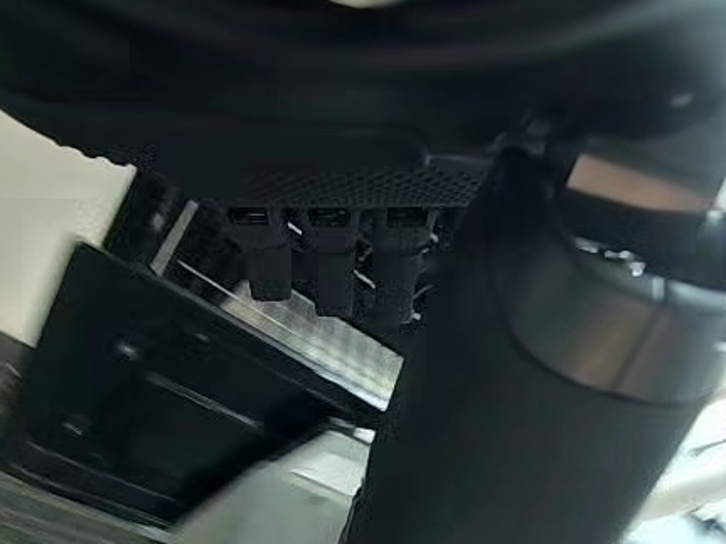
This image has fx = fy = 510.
From where the picture was taken, pixel (556, 179) is about 6.2 centimetres away.
The image puts pixel (635, 224) at a depth of 6.0 centimetres.
The range from the camera to pixel (189, 154) is 6.9 centimetres.
From where the picture was taken, pixel (536, 453) is about 6.8 centimetres away.
From the lens, pixel (213, 191) is about 8.3 centimetres away.
Pixel (273, 211) lies at roughly 12.4 centimetres from the camera.
Relative to the camera, pixel (442, 36) sits at a depth of 5.3 centimetres.
